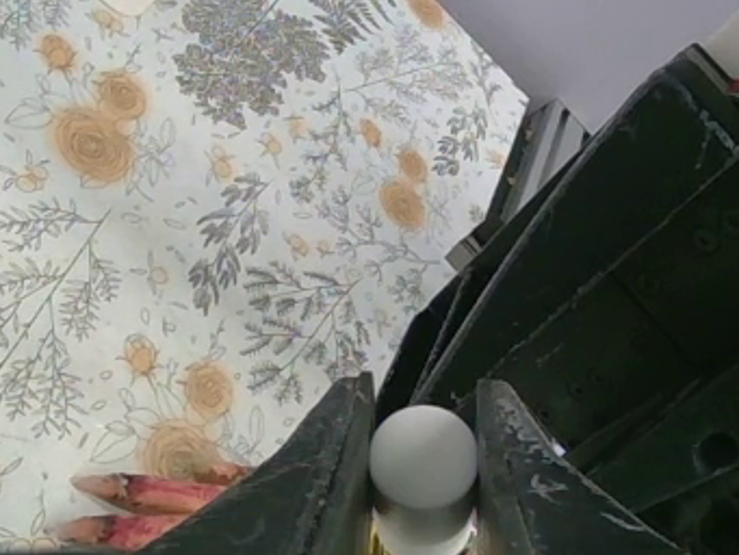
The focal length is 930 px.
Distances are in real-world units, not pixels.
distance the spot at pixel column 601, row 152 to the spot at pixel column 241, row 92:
44 centimetres.
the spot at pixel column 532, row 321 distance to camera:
18 centimetres.
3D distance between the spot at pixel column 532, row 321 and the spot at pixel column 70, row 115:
37 centimetres.
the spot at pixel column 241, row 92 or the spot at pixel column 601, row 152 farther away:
The spot at pixel column 241, row 92.
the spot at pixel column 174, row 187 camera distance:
52 centimetres.
